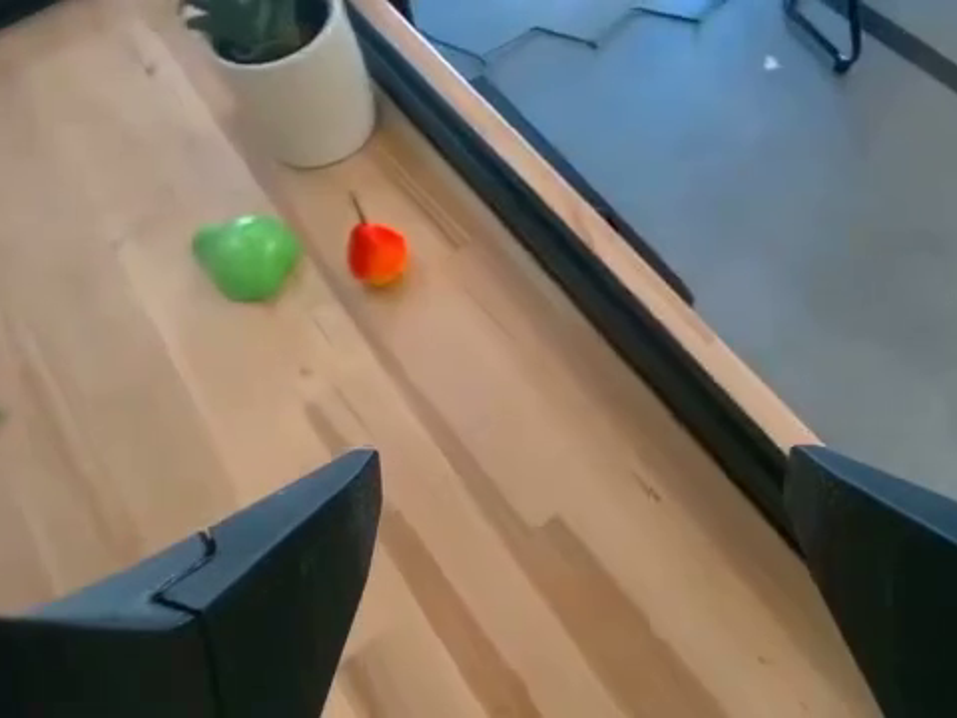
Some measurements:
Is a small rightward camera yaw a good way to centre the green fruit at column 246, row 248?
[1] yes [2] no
2
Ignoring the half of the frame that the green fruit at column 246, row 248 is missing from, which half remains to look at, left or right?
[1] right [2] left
2
